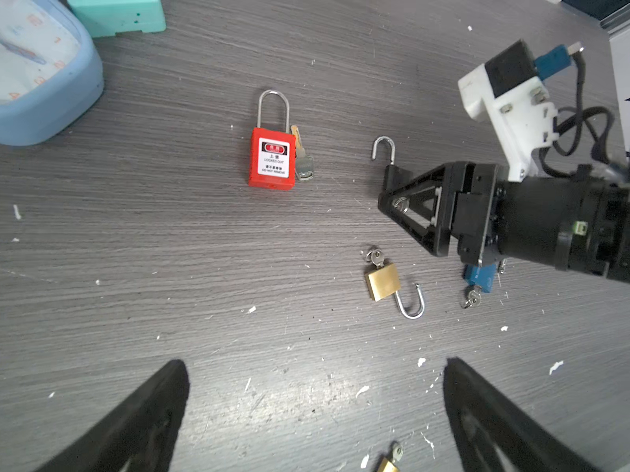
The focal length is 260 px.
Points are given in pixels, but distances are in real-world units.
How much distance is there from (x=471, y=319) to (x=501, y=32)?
0.40m

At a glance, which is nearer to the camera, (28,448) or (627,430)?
(28,448)

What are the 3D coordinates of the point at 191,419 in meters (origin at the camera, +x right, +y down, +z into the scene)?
(-0.097, 0.135, 0.212)

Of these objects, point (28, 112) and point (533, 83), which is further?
point (533, 83)

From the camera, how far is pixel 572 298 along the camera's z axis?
401 mm

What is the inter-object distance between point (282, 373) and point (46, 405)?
164 millimetres

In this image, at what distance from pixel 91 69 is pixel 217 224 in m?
0.13

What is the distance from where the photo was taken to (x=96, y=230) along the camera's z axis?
0.644ft

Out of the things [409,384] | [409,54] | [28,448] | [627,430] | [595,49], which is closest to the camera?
[28,448]

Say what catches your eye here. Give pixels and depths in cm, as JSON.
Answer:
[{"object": "dark grey wood-grain table", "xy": [130, 266], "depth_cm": 20.3}, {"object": "silver key", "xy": [304, 165], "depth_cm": 25.9}]

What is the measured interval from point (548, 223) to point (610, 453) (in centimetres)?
48.0

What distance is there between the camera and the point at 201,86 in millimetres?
230

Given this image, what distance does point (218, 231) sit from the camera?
0.747ft

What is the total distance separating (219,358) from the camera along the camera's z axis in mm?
221

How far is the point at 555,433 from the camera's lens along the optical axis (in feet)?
1.19

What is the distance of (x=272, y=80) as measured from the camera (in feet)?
0.83

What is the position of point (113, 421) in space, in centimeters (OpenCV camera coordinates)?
(-4.9, 4.2, 6.6)

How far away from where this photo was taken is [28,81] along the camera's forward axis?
0.15 m
